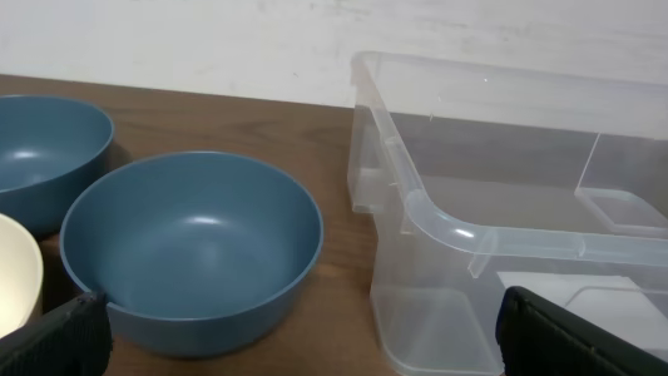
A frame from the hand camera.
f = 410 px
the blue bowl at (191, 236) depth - 34.2 centimetres.
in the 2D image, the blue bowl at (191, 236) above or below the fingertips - Above.
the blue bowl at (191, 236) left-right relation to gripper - Left.
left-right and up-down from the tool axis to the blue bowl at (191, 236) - 8.9 centimetres to the left, 13.0 centimetres down.
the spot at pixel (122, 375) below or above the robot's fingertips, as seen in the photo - Below.
